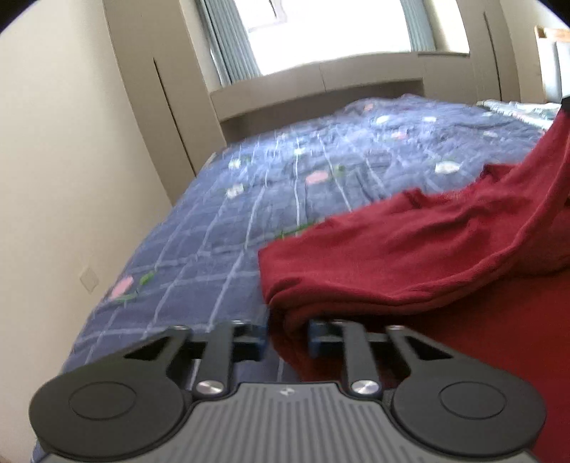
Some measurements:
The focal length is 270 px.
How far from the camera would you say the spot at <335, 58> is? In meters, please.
1.28 metres
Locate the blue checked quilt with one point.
<249, 221>
